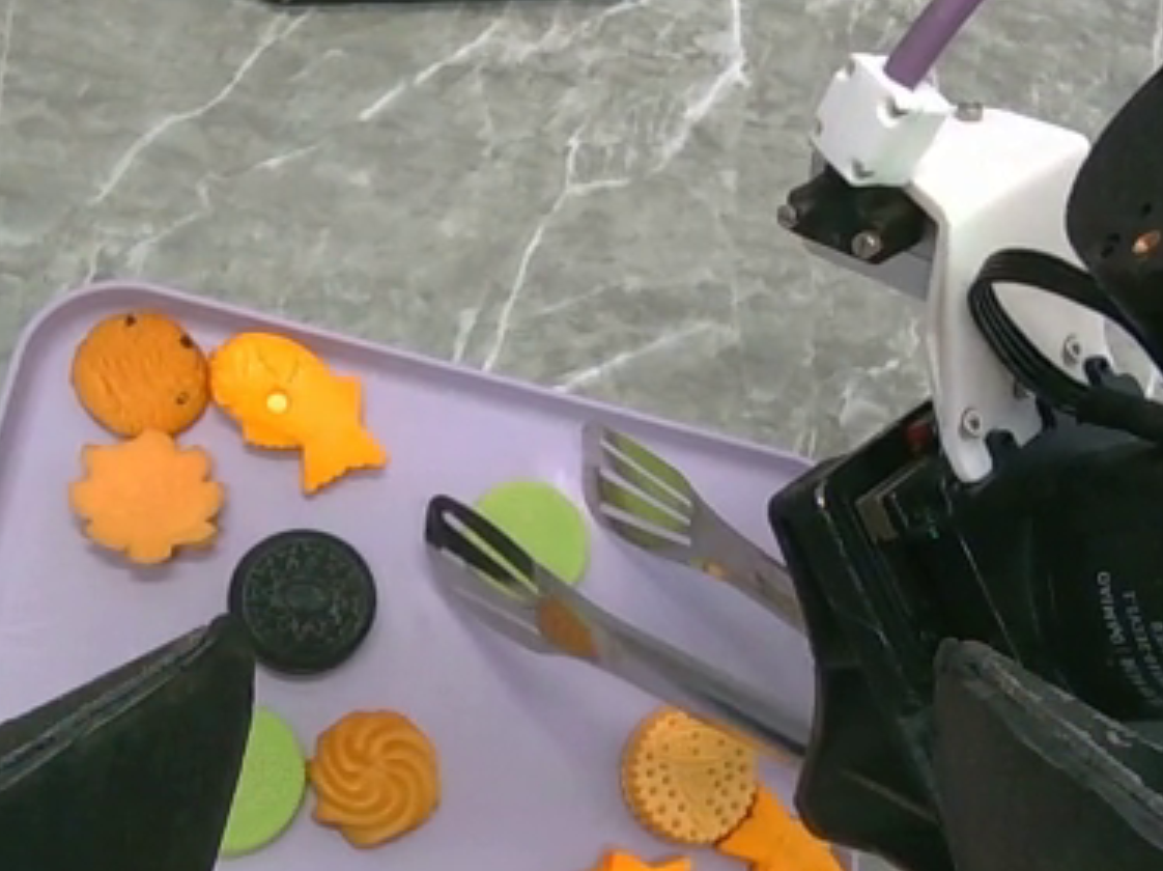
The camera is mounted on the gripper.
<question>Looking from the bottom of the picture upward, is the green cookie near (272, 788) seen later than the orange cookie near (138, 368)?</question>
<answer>no</answer>
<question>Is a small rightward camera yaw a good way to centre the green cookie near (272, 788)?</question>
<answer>no</answer>
